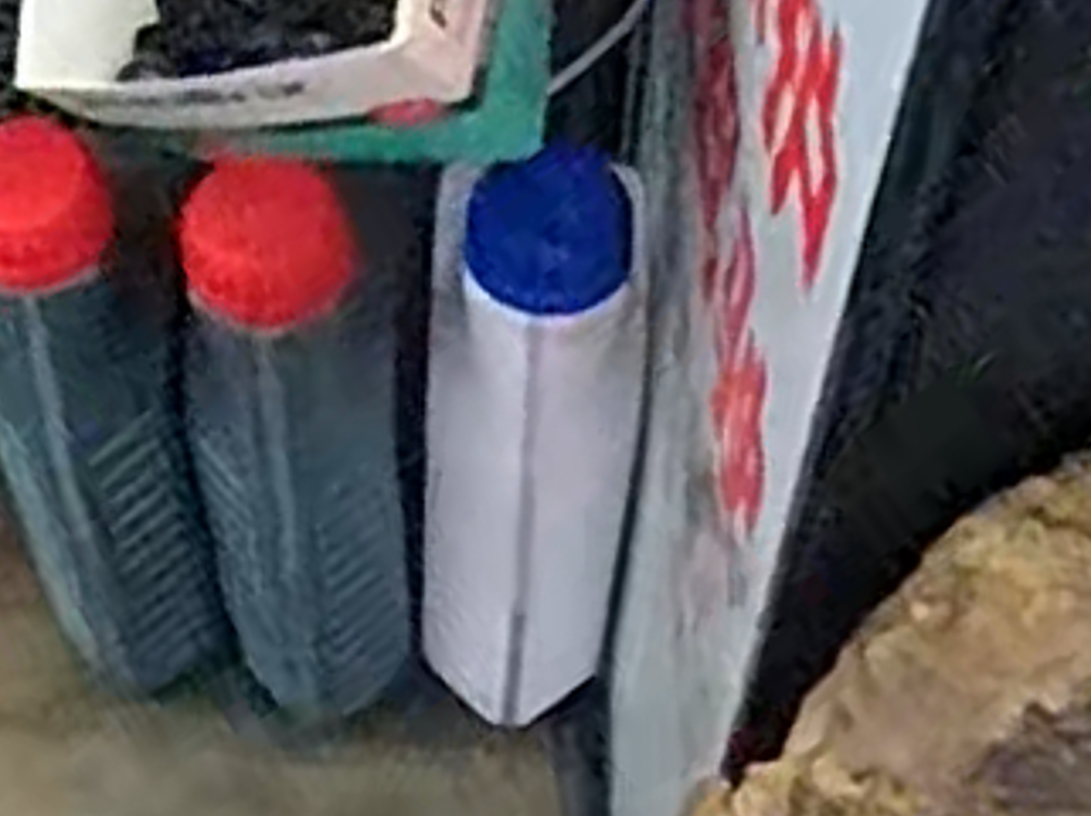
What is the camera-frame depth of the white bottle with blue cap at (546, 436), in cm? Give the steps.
Edge pixels: (546, 150), (517, 726)
True size across the view ≈ 18.2 cm
Apparent size = √((546 - 517)² + (726 - 150)²) = 577 px
Focal length ≈ 2020 px
Distance from the camera = focal length × true size / apparent size = 2020 × 18.2 / 577 = 63.7 cm
